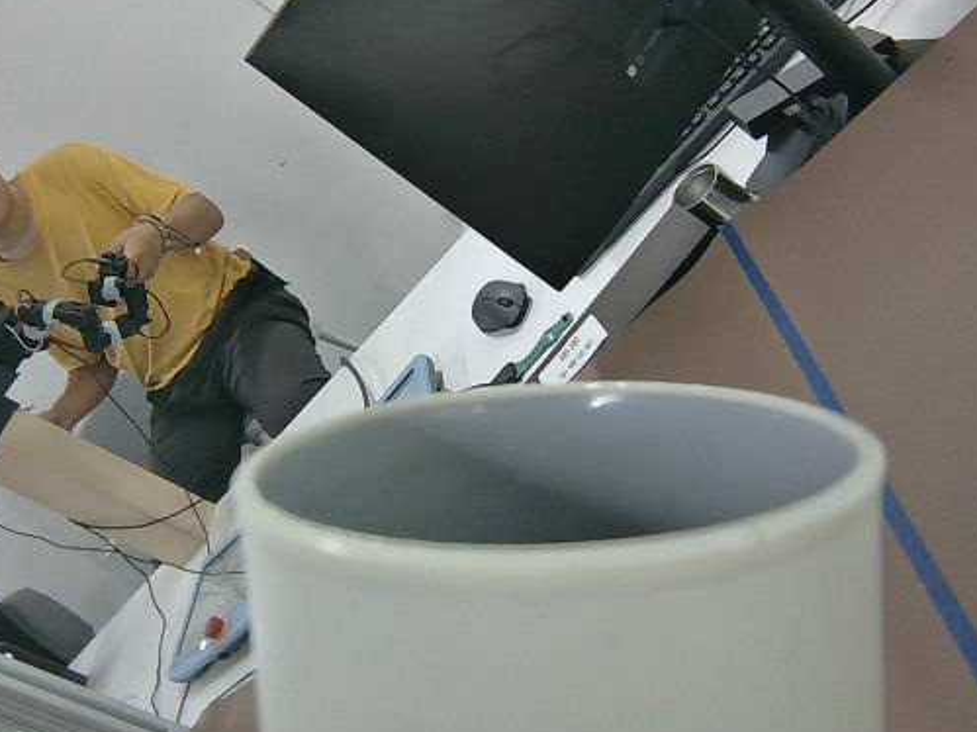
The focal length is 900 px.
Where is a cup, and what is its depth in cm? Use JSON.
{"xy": [625, 568], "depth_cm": 9.3}
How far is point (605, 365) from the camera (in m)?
0.714
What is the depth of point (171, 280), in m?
1.965
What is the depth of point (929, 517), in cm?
42.3
